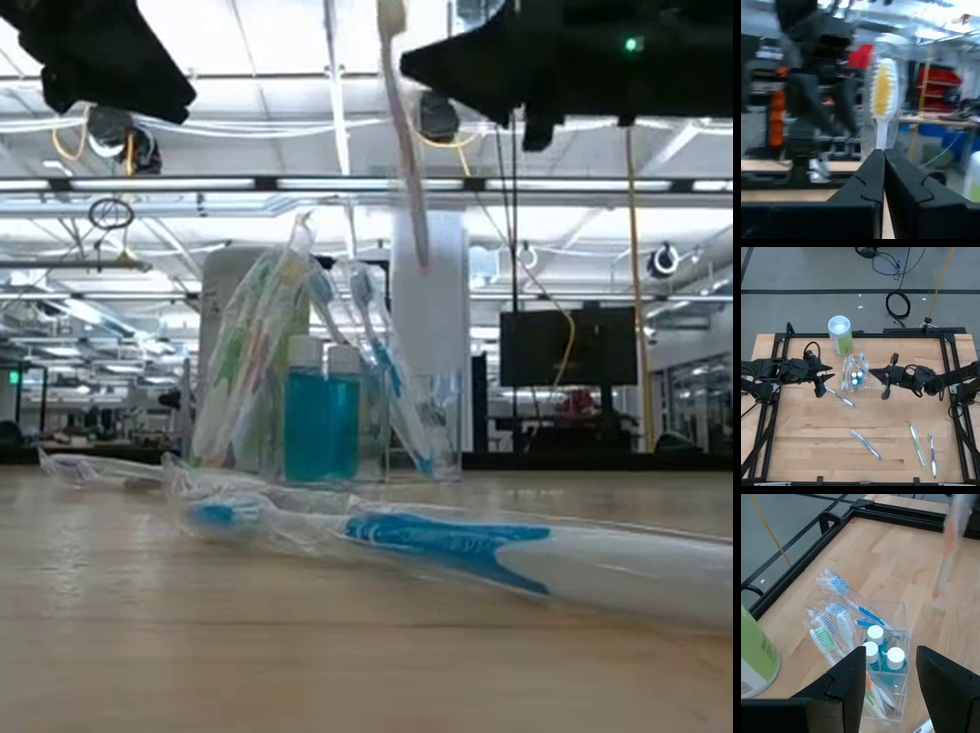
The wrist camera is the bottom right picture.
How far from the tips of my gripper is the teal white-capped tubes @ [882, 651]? The teal white-capped tubes @ [882, 651] is 184 millimetres away.
